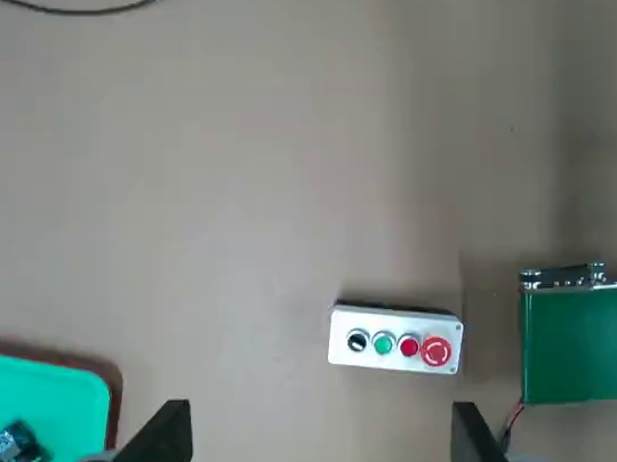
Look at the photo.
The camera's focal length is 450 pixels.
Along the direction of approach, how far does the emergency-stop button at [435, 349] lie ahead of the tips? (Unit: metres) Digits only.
0.391
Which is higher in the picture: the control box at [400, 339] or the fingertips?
the control box at [400, 339]
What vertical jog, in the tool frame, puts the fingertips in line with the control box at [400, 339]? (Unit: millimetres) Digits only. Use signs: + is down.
+96
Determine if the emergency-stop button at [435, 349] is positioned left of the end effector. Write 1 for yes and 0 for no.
0
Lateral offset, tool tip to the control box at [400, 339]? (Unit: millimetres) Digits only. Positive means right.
+68
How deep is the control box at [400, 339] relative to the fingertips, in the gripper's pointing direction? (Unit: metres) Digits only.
0.403
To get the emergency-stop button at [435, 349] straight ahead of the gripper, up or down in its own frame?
down
